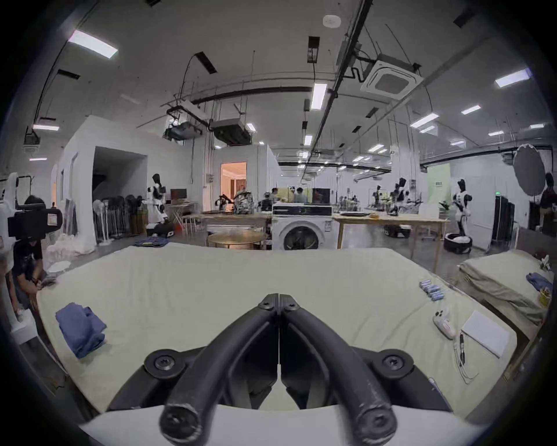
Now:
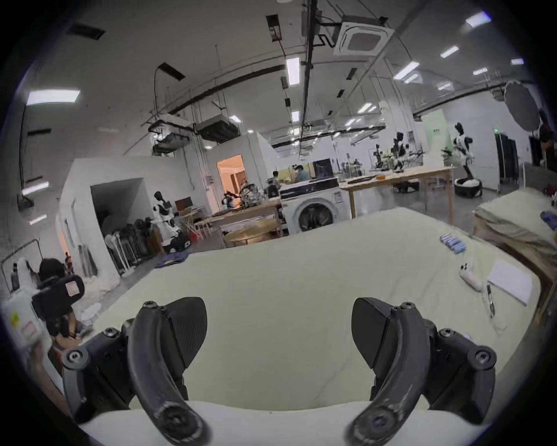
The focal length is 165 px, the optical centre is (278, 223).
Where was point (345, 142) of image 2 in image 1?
[349, 176]
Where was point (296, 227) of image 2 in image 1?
[281, 245]
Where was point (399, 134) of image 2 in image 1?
[402, 180]
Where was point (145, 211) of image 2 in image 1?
[139, 189]
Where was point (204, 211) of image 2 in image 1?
[196, 206]
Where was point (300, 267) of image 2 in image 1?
[274, 283]
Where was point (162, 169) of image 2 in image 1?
[168, 153]
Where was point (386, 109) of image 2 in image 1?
[396, 154]
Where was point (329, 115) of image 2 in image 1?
[340, 147]
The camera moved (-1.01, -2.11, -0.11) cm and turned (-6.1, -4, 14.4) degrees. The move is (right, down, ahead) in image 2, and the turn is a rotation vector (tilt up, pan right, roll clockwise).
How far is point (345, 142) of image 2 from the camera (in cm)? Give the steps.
Match in image 1: (349, 176)
Lens distortion: too large to triangulate
Depth ≈ 750.9 cm
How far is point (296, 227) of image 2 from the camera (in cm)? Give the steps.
Match in image 1: (281, 245)
Lens distortion: small
Without the rotation = (281, 245) rotated by (6.1, 4, -14.4) degrees = (296, 225)
Shift in y = 225 - 227 = -2 px, too small to triangulate
Depth ≈ 165.9 cm
